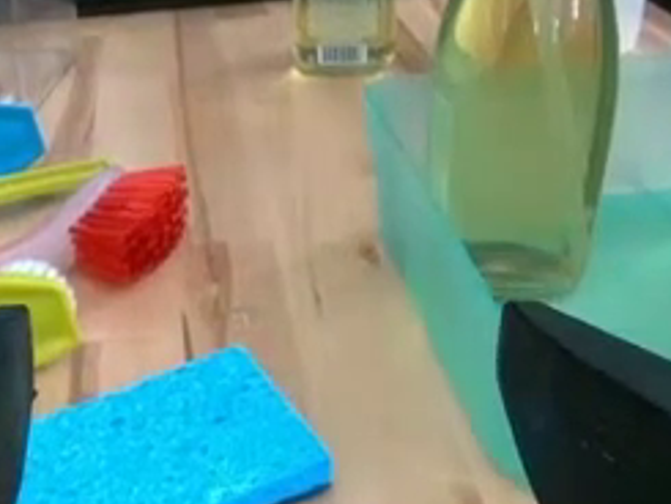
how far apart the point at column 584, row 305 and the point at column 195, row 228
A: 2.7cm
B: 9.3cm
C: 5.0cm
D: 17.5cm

D

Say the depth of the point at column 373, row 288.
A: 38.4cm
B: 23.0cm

A

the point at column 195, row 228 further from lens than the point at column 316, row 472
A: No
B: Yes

B

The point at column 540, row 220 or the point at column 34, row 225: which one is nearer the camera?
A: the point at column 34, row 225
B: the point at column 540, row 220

B

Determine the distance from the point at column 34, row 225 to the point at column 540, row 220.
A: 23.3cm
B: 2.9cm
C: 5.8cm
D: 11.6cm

A

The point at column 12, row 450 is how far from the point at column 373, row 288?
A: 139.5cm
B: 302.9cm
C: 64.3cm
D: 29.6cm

D

